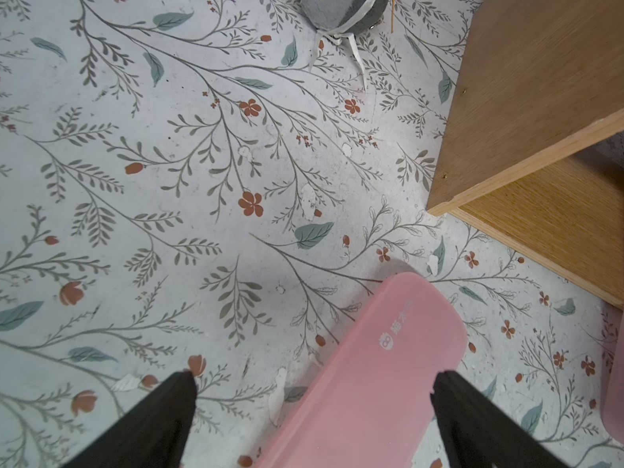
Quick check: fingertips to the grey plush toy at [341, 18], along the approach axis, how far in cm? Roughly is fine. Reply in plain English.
Something like 20 cm.
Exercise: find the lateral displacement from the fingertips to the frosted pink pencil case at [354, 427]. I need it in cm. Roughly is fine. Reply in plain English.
2 cm to the right, roughly.
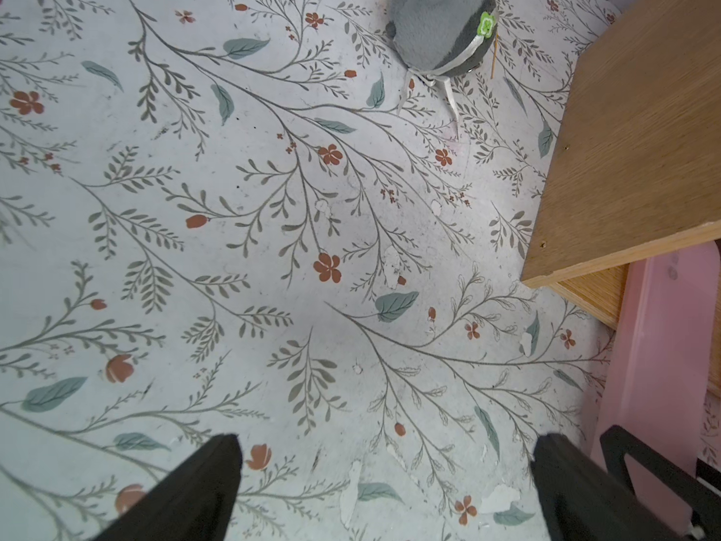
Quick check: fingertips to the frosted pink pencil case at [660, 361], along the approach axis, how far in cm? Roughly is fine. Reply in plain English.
Something like 12 cm.
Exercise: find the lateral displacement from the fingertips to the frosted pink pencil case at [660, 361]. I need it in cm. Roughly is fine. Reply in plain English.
19 cm to the right, roughly.
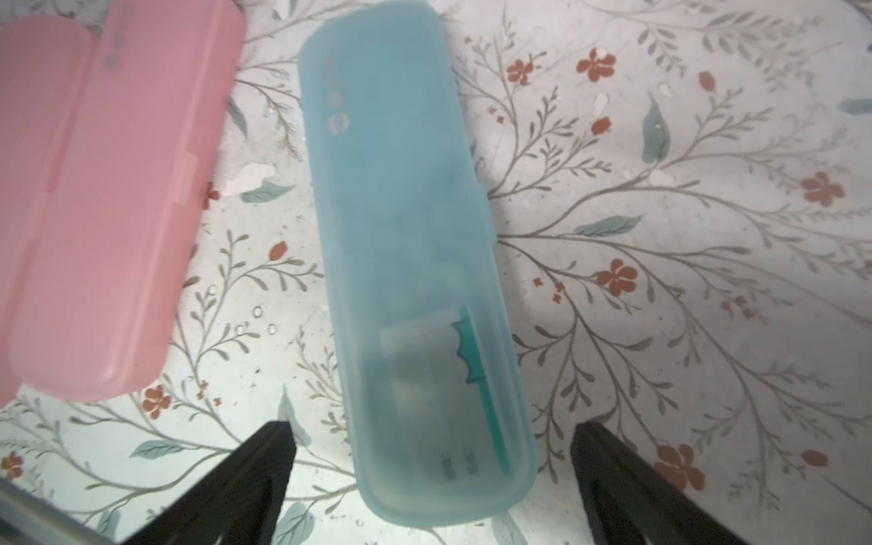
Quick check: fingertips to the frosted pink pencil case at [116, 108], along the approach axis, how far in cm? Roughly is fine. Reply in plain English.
Something like 13 cm.
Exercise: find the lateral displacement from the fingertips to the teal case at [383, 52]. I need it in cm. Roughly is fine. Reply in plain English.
3 cm to the left, roughly.
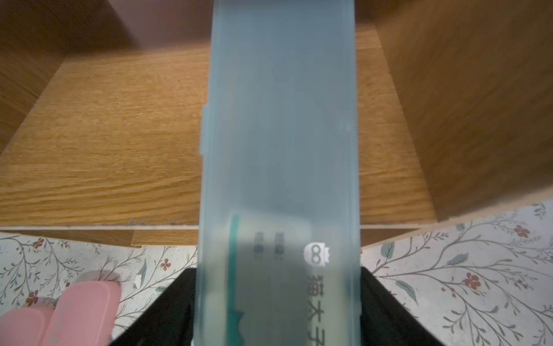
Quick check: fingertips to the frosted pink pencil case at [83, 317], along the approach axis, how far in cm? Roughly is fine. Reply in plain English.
Something like 8 cm.
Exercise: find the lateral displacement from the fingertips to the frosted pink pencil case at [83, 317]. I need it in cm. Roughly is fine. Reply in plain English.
25 cm to the left, roughly.
